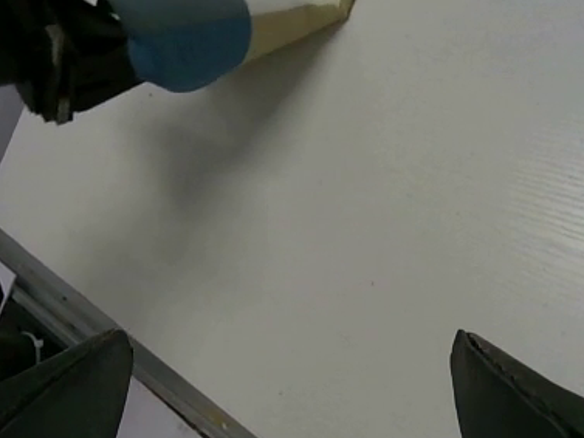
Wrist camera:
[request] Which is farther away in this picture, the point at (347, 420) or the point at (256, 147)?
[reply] the point at (256, 147)
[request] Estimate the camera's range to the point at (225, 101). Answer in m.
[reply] ~0.538 m
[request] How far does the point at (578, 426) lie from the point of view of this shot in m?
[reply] ~0.084 m
